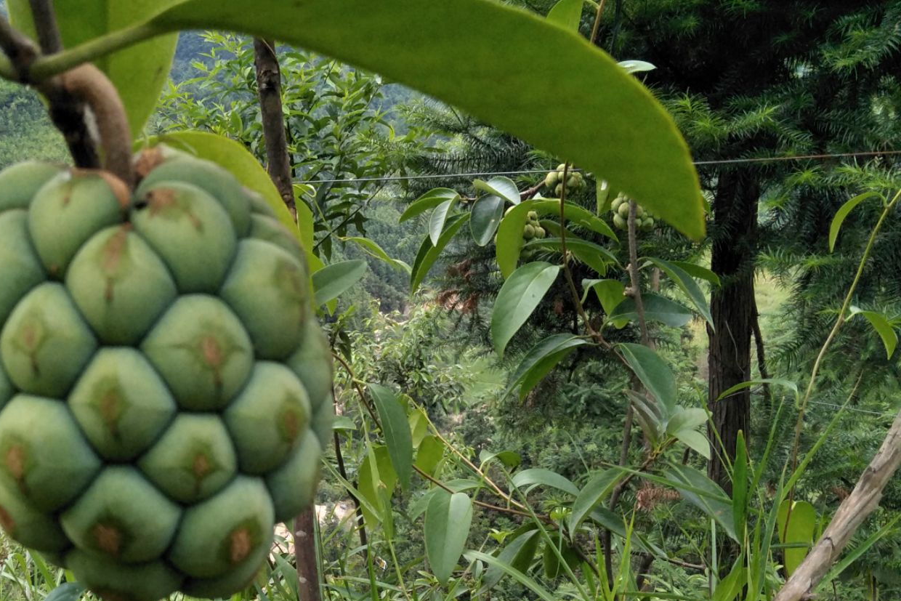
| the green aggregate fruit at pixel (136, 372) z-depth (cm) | 25 |
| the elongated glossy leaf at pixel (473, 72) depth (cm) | 25 |
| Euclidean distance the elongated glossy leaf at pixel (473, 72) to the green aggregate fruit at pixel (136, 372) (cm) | 8 |
